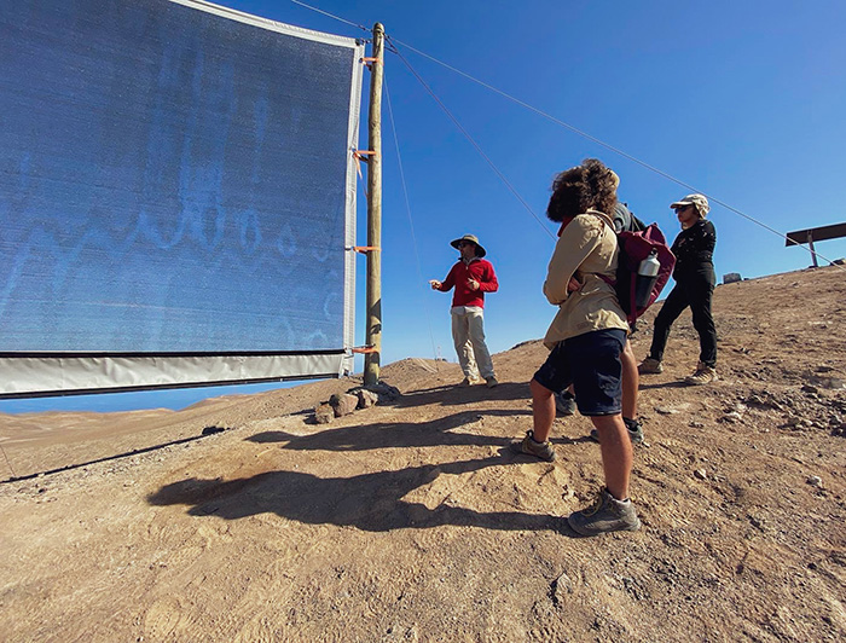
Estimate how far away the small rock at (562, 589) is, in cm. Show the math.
Opposite edges: (562, 572), (562, 604)
Physical size ≈ 12.2 cm
Size in pixels = 604 - 572 = 32 px
Focal length ≈ 360 px
Distance = focal length * physical size / size in pixels = 360 * 12.2 / 32 = 137.2 cm
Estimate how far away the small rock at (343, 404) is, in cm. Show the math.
Opposite edges: (328, 403), (358, 403)
Physical size ≈ 33.5 cm
Size in pixels = 358 - 328 = 30 px
Distance = focal length * physical size / size in pixels = 360 * 33.5 / 30 = 402.0 cm
